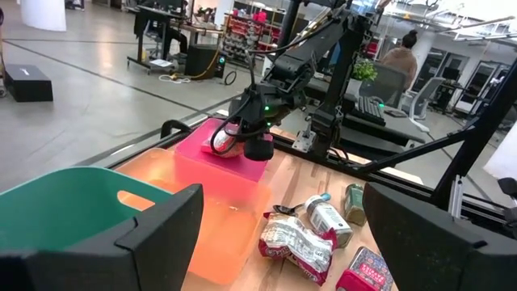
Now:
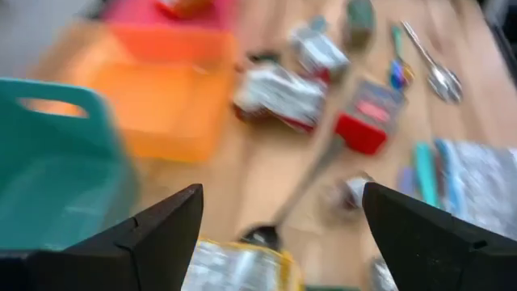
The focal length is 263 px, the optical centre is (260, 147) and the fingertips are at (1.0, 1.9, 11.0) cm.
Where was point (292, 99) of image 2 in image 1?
[309, 248]
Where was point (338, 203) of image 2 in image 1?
out of view
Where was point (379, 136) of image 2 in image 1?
out of view
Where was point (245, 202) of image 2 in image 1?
out of view
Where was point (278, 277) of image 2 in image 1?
out of view
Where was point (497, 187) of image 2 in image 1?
out of view
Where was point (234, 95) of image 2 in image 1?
[261, 233]
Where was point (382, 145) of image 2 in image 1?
out of view
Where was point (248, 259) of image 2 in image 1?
out of view
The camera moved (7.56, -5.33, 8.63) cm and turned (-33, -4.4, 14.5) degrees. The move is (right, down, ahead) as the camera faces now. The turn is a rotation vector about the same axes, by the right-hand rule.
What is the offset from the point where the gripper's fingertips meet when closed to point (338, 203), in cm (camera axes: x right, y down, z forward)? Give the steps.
Match in image 1: out of view, so can't triangulate
Estimated depth ≈ 26.9 cm
Right of the camera = (x − centre x) × depth ÷ focal length = (338 − 260) × 26.9 ÷ 263 = 8.0 cm
Down from the camera = (y − centre y) × depth ÷ focal length = (203 − 147) × 26.9 ÷ 263 = 5.7 cm
Offset = (right, down, depth) − fingertips = (8.0, 5.7, 26.9) − (1.0, 1.9, 11.0) = (7.0, 3.8, 15.9) cm
Would closing now pinch that exact spot? no
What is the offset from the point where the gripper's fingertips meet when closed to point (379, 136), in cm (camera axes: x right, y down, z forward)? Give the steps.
Match in image 1: out of view, so can't triangulate
Estimated depth ≈ 30.3 cm
Right of the camera ≈ 13.8 cm
Down from the camera ≈ -1.4 cm
Offset = (right, down, depth) − fingertips = (13.8, -1.4, 30.3) − (1.0, 1.9, 11.0) = (12.8, -3.3, 19.3) cm
Would closing now pinch that exact spot? no
